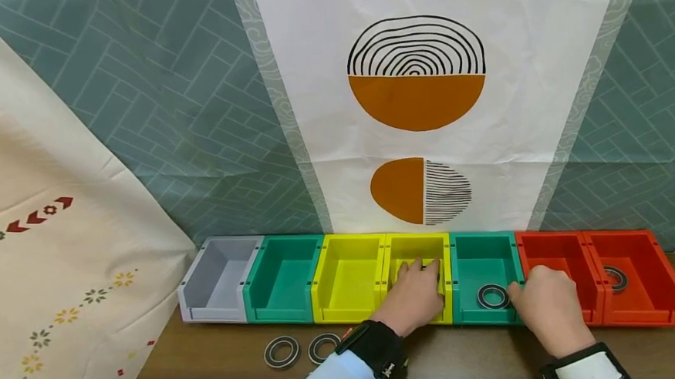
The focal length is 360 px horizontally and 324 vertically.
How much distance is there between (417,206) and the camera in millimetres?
552

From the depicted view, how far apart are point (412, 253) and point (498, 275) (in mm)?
152

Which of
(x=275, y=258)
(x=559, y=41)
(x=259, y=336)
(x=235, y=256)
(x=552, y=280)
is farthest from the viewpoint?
(x=235, y=256)

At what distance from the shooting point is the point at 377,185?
21.59 inches

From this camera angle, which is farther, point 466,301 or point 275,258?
point 275,258

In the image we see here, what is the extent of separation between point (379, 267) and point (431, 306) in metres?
0.115

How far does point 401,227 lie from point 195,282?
35.0 cm

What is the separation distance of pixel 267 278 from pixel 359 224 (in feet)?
0.622

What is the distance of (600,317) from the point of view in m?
0.445

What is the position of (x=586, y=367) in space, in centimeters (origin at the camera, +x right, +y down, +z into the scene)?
(25.2, 20.2, 32.3)

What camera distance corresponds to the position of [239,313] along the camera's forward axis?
0.584 meters

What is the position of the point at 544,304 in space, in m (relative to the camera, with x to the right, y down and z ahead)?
(0.243, 0.151, 0.387)

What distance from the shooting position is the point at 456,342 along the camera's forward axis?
51.1cm

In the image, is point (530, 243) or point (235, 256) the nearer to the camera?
point (530, 243)

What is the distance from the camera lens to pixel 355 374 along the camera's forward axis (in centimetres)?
39.3

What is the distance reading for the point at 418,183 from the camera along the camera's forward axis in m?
0.518

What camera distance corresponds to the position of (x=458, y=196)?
20.51 inches

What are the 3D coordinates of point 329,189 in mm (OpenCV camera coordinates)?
(-11, 1, 571)

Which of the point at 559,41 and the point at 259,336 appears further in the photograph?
the point at 259,336

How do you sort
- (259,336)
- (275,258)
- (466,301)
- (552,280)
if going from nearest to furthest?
(552,280), (466,301), (259,336), (275,258)

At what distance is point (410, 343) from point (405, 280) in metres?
0.122

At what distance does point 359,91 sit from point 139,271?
1.520 feet

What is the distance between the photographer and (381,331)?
42.3cm
